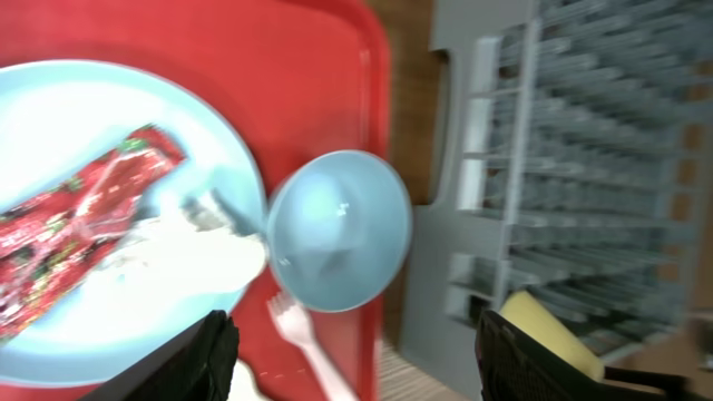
You're looking through the wrist camera. How would you move to aim straight at the plate at (75,101)? Reply in plain English. -> 16.0 cm left and 3.4 cm up should do it.
fingertips to the red wrapper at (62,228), forward component along the gripper's axis only? Reply in plain English. -> 10.0 cm along the approach axis.
depth from camera for the plate at (75,101)
Reply in plain English. -> About 20.3 cm.
In this wrist-cam shot, is the red wrapper right of the fingers? (yes/no) -> no
how far forward along the approach axis is the fork relative to the finger tips
Reply in plain English. -> Approx. 15.1 cm.
